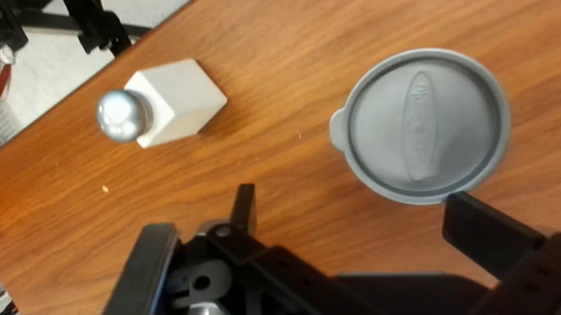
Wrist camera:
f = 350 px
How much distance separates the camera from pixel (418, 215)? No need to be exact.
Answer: Roughly 22 cm from the viewpoint.
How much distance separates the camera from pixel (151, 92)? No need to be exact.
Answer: Roughly 19 cm from the viewpoint.
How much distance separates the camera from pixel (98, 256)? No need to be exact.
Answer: Roughly 32 cm from the viewpoint.
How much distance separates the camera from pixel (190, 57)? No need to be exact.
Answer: Roughly 24 cm from the viewpoint.
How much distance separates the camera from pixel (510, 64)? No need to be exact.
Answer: Roughly 19 cm from the viewpoint.
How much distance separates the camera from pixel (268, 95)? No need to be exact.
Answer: Roughly 23 cm from the viewpoint.
